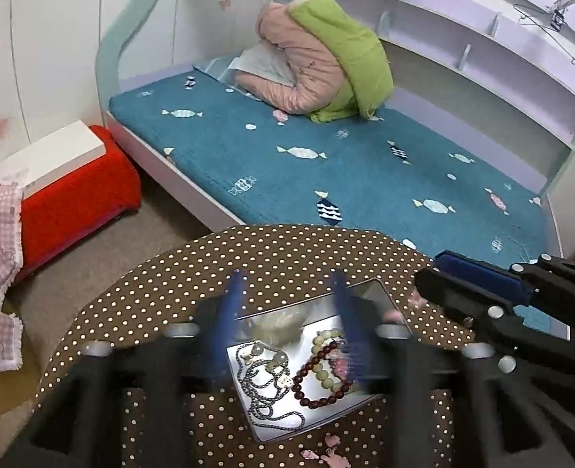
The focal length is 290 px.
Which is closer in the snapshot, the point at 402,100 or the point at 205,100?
the point at 205,100

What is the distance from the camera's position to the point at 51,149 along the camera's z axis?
814mm

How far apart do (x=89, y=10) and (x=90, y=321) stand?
3.971 feet

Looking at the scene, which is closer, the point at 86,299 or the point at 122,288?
the point at 122,288

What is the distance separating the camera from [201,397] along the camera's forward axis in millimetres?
214

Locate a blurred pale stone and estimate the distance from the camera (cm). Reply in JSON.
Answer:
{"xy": [279, 319], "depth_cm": 23.0}

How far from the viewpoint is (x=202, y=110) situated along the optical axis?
3.511ft

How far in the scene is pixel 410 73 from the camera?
1274 millimetres

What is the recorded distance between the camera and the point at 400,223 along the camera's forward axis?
2.742ft

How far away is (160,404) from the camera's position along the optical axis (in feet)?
0.17

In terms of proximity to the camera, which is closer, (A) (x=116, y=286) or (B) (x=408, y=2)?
(A) (x=116, y=286)

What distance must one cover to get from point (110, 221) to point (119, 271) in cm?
27.6

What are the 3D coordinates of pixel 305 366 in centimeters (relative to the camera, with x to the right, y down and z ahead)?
(1.7, 12.2, 24.6)

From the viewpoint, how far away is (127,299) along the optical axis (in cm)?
25.5

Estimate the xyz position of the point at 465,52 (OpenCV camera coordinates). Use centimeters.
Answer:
(82.5, -80.1, 93.3)

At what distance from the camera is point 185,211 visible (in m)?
1.27

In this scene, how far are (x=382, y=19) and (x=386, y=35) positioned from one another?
104mm

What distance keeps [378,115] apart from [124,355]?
152.1 cm
